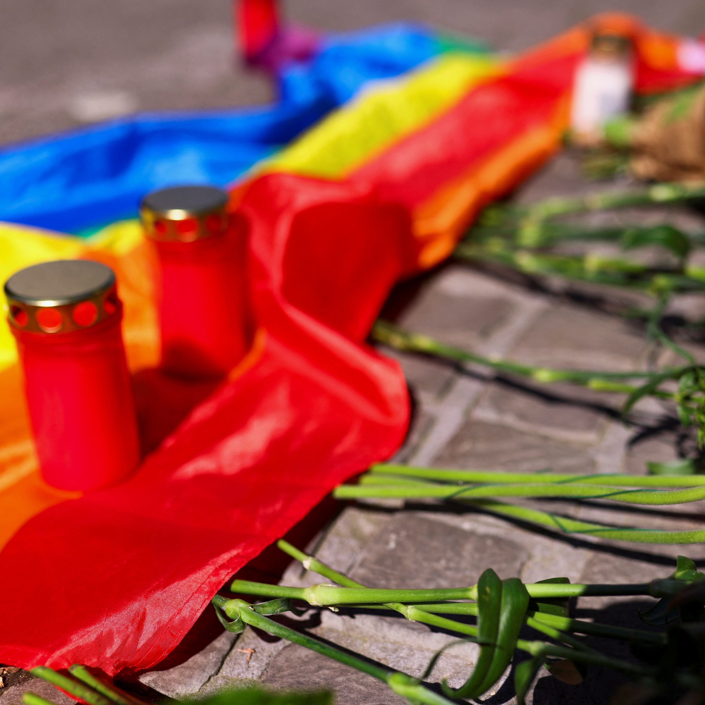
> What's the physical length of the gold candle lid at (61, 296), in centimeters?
5.4
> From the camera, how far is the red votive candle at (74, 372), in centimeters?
62.2
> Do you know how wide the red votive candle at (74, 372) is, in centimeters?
5.1
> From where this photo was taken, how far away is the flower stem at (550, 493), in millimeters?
611
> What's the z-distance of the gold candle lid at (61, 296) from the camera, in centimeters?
60.3
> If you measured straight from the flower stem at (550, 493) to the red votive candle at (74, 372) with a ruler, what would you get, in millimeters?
245
